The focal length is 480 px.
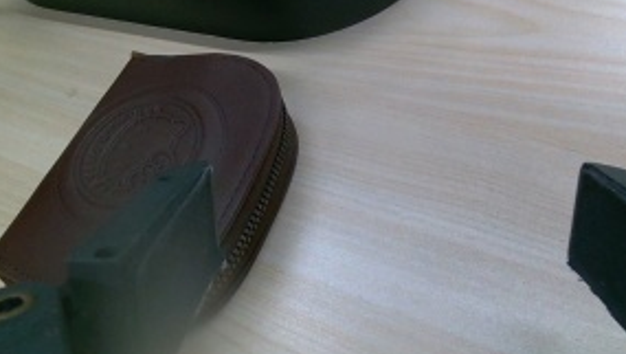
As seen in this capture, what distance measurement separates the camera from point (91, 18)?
278mm

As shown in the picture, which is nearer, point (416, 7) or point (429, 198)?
point (429, 198)

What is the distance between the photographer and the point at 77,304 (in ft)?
0.226

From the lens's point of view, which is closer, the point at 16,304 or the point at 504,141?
the point at 16,304

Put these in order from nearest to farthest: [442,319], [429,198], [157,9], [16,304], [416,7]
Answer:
[16,304]
[442,319]
[429,198]
[416,7]
[157,9]

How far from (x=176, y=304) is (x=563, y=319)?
0.110 metres

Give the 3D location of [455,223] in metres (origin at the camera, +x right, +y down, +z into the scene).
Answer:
(0.048, 0.015, 0.158)

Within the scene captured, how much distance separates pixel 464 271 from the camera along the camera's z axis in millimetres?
149

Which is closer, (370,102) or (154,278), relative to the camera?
(154,278)

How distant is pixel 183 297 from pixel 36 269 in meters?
0.096

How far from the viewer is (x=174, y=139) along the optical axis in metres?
0.174

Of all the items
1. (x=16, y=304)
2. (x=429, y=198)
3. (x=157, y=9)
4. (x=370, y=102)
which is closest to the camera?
(x=16, y=304)

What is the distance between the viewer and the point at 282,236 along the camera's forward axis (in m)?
0.173

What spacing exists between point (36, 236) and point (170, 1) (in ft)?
0.410

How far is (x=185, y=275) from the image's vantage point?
0.087m

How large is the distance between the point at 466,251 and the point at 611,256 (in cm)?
7.3

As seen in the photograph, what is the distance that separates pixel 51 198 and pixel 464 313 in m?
0.144

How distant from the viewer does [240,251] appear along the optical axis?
0.525 feet

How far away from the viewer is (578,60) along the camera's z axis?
7.03 inches

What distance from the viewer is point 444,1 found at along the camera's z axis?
214 millimetres

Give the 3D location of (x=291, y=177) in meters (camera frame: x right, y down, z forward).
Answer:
(-0.008, 0.000, 0.182)

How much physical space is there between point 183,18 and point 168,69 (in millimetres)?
54

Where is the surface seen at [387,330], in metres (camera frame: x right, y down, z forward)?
(0.023, 0.047, 0.147)
